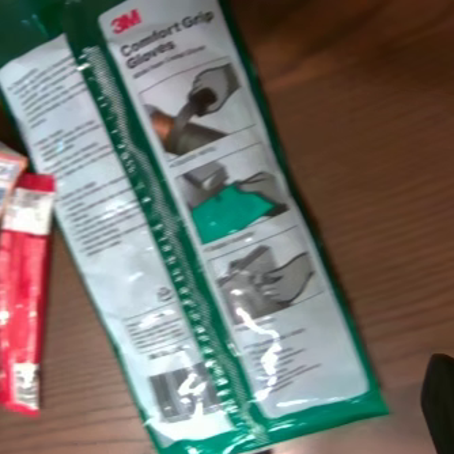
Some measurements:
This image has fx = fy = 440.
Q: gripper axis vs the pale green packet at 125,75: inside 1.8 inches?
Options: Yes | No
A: No
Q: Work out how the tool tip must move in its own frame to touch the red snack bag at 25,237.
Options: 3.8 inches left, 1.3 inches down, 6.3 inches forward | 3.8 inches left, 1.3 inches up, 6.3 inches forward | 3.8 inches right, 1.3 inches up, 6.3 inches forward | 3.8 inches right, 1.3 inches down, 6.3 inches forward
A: 3.8 inches left, 1.3 inches down, 6.3 inches forward
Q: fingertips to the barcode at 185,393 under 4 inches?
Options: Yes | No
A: No
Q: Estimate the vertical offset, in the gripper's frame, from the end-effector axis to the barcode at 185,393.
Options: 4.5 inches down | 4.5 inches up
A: 4.5 inches down
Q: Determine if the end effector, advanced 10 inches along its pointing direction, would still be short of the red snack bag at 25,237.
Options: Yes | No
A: No
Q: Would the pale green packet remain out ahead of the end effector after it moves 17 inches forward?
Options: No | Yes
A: No
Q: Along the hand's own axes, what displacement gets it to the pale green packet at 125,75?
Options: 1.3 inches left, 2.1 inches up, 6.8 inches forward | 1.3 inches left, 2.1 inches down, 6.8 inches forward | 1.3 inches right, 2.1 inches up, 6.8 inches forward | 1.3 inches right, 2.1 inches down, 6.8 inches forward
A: 1.3 inches left, 2.1 inches up, 6.8 inches forward
